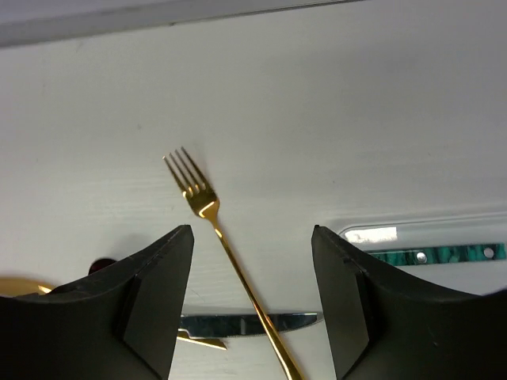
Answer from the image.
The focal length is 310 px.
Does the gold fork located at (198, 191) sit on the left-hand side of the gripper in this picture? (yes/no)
yes
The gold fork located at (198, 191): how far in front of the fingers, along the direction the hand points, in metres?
0.09
